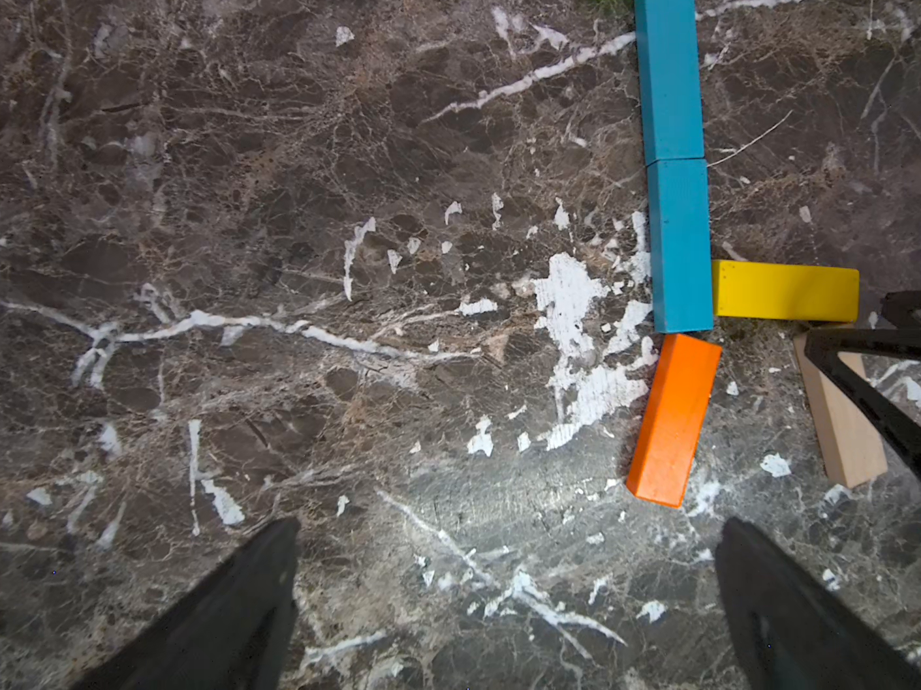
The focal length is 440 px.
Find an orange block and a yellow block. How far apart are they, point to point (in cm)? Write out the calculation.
Orange block: pixel (690, 357), depth ~ 24.9 cm
Yellow block: pixel (777, 291), depth ~ 25.2 cm
Offset across the image ~ 6.2 cm
Depth offset = 25.2 - 24.9 = 0.3 cm
Total distance = sqrt(offset across the image**2 + depth offset**2) = sqrt(6.2**2 + 0.3**2) = 6.2 cm
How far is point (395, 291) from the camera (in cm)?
23.8
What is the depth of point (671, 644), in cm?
26.6
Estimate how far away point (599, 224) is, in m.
0.254
